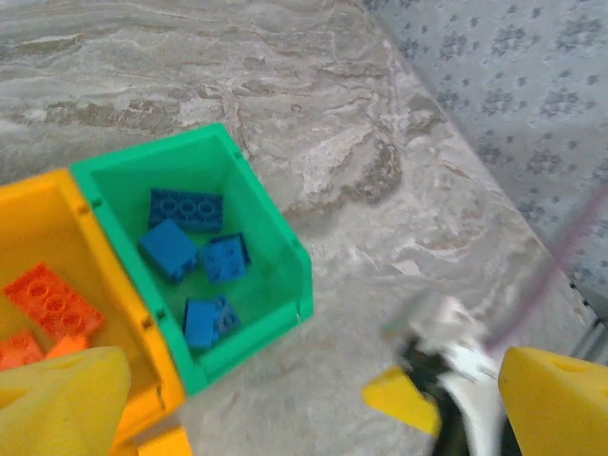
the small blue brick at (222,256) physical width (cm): 3.2
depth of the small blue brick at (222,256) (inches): 12.1
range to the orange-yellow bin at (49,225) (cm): 28.2
